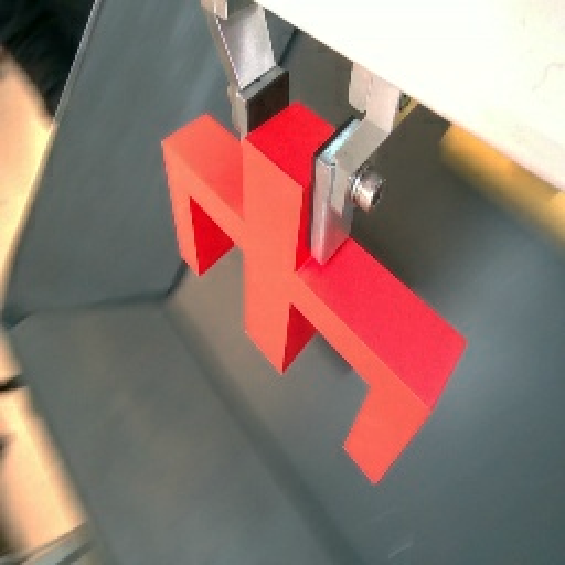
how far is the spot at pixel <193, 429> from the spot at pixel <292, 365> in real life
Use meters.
The segment joining the spot at pixel <292, 365> and the spot at pixel <193, 429> has a length of 0.15 m.

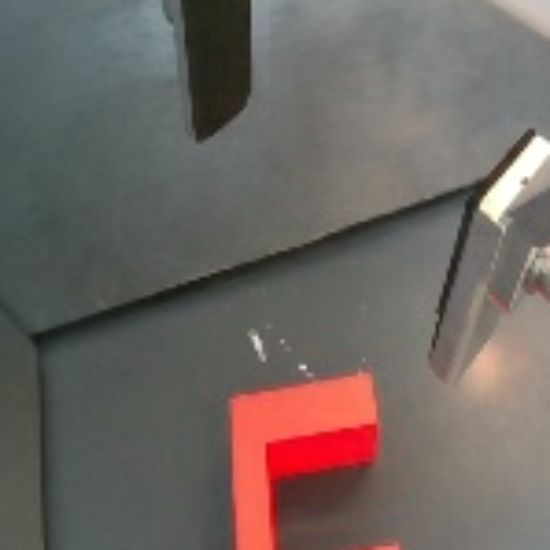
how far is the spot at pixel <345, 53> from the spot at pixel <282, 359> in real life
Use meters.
The segment joining the spot at pixel <282, 359> and the spot at pixel <345, 53> has a length of 0.14 m.

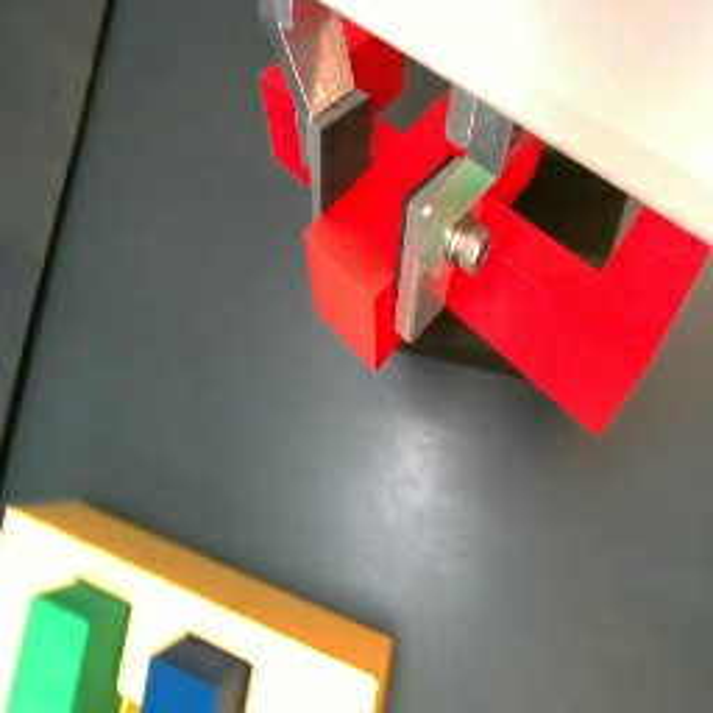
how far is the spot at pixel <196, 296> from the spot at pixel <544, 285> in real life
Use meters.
The segment joining the spot at pixel <544, 285> and the spot at pixel <196, 296> has a length of 0.24 m.

